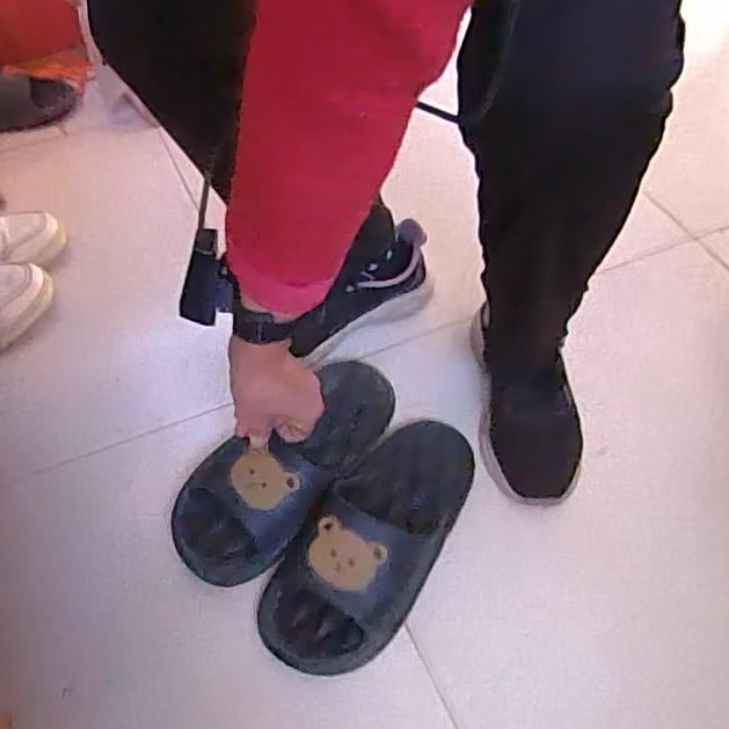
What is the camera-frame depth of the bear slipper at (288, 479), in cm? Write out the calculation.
Edge pixels: (366, 363), (191, 573)
Actual size parallel to the image plane ≈ 27.6 cm
Size in pixels = √((366 − 191)² + (573 − 363)²) = 273 px
Focal length ≈ 680 px
Depth = focal length × actual size / size in pixels = 680 × 27.6 / 273 = 68.7 cm
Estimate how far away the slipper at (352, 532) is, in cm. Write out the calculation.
Edge pixels: (450, 426), (292, 668)
Actual size parallel to the image plane ≈ 27.7 cm
Size in pixels = √((450 − 292)² + (668 − 426)²) = 289 px
Depth = focal length × actual size / size in pixels = 680 × 27.7 / 289 = 65.2 cm
